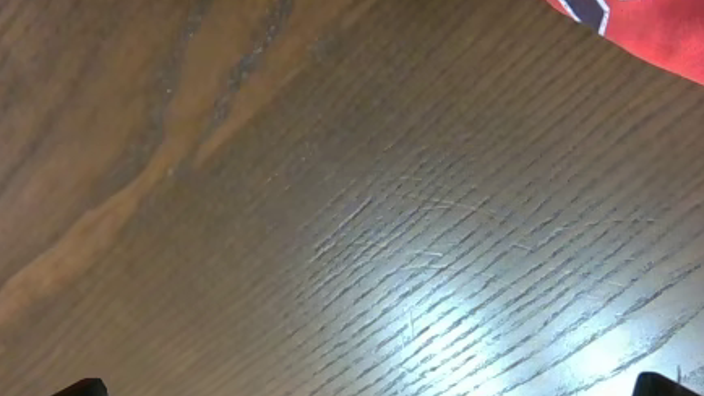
### Give me the range from the camera to the spot at (331, 228).
Roughly 20.2 centimetres.

### Does the gap between the lens and the spot at (498, 314) exceed 30 centimetres? (yes/no)
No.

### Give the depth of the spot at (592, 86) relative to the camera.
17.3 centimetres from the camera.

### Say whether the spot at (584, 98) sits closer to the lens than the spot at (237, 266) does. (yes/no)
Yes.

### what is distance between the spot at (145, 343) and the spot at (584, 98)
Around 20.4 centimetres, point to point.

### How far away does the spot at (145, 343) sit from the point where this was shot?
The camera is 23.3 centimetres from the spot at (145, 343).

